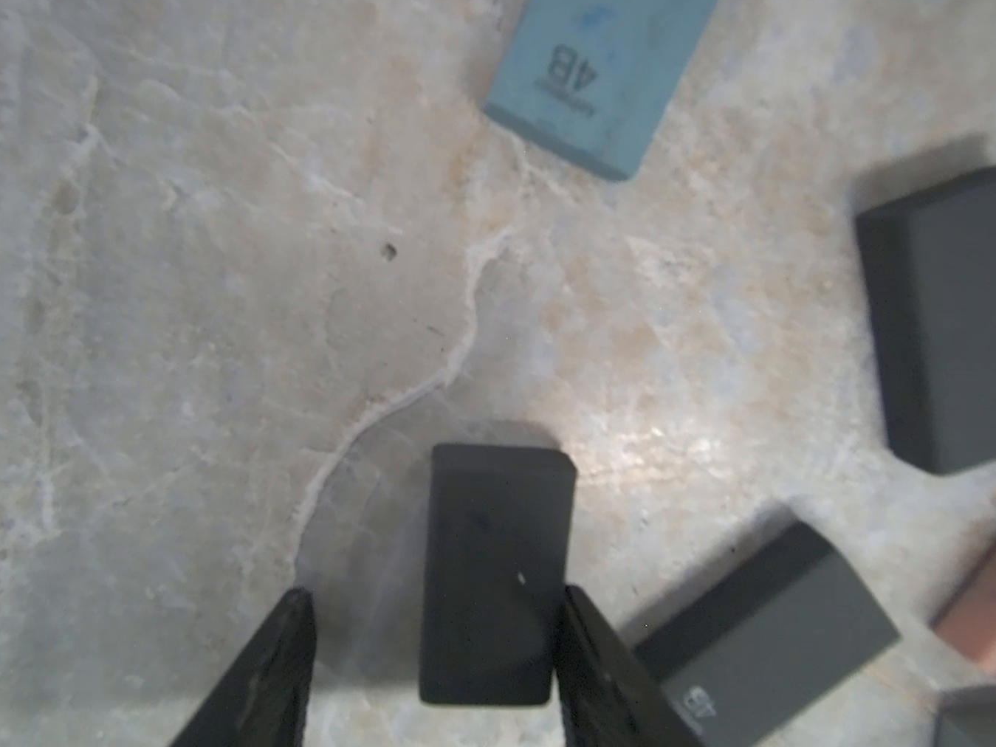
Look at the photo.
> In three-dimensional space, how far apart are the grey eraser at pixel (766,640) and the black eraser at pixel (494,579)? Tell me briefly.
approx 0.052 m
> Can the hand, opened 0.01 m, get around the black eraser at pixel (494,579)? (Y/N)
N
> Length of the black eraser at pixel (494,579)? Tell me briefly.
It measures roughly 0.045 m.
